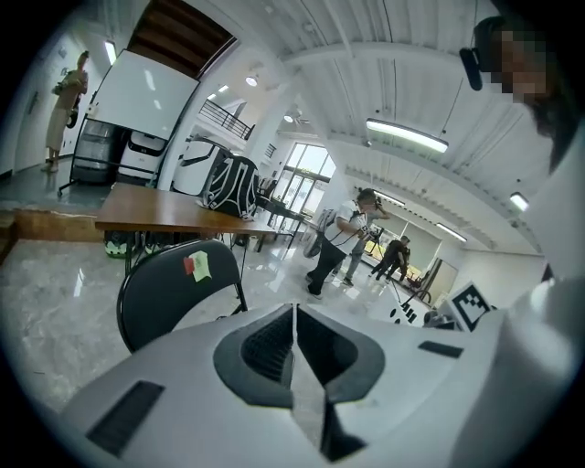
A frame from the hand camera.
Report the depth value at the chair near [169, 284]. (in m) 0.24 m
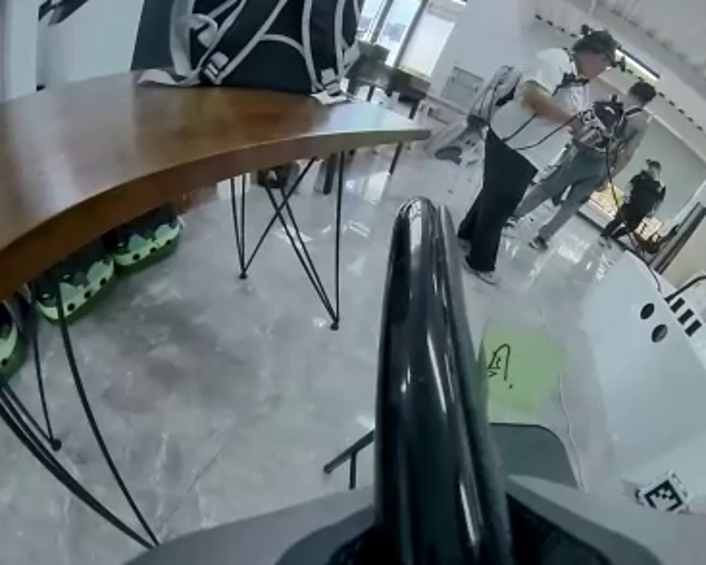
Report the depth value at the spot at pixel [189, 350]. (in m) 0.94 m
